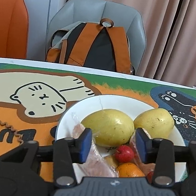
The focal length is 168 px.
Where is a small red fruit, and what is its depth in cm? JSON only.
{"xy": [124, 150], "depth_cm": 21.5}
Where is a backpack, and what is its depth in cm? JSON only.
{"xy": [91, 47], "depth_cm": 66.9}
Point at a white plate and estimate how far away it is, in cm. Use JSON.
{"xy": [116, 100], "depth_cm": 31.8}
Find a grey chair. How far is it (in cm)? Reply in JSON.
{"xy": [100, 9], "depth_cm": 77.4}
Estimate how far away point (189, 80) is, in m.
1.873
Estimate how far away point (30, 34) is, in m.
0.903
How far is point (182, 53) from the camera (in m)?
1.620
